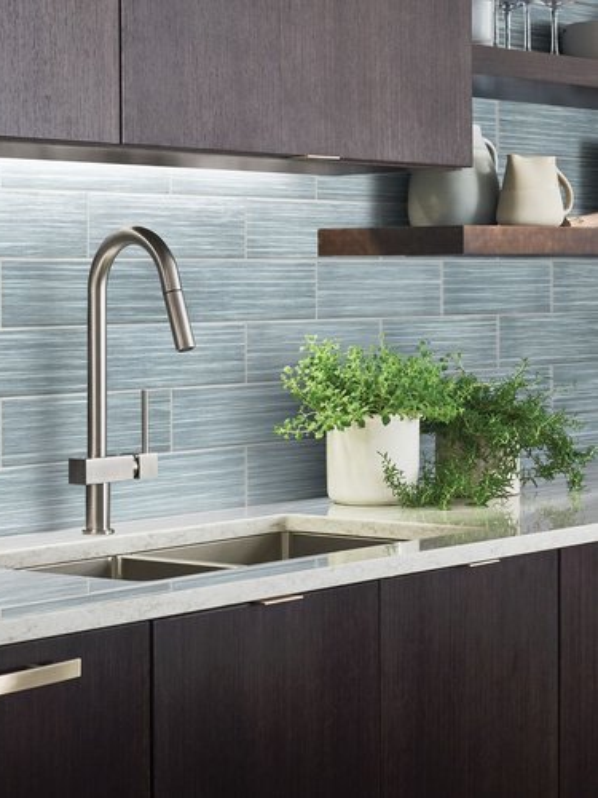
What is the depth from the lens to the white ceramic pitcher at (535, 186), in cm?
367.6
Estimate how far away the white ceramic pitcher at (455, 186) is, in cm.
365.8
